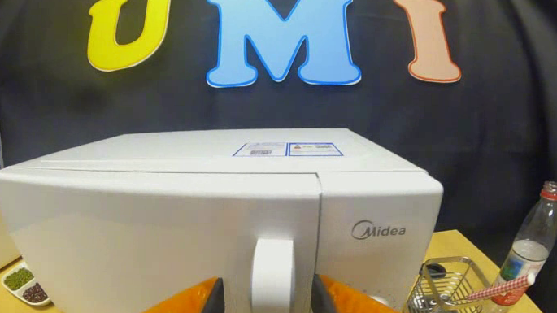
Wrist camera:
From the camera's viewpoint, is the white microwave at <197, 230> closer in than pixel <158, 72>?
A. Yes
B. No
A

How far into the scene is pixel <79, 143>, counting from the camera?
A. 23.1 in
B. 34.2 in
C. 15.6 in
A

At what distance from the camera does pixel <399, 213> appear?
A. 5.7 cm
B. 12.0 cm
B

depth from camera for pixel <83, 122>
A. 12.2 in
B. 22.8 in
B

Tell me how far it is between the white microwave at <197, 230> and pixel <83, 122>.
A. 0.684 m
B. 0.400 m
A

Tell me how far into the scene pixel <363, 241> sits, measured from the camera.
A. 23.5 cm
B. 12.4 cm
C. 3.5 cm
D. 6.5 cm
B

